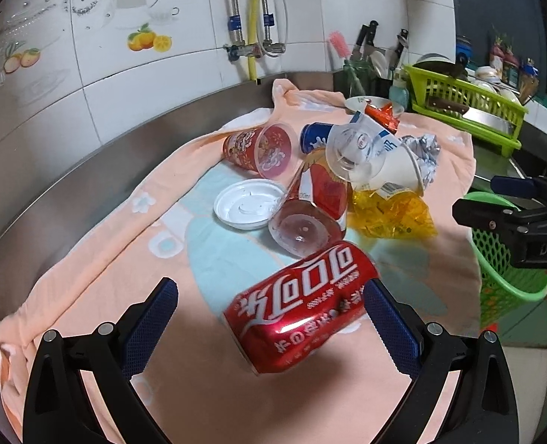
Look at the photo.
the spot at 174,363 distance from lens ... 0.159 m.
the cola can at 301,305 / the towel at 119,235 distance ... 0.265 m.
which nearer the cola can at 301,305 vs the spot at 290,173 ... The cola can at 301,305.
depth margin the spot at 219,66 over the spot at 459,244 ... 0.230 m.
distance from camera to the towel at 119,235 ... 0.264 m.
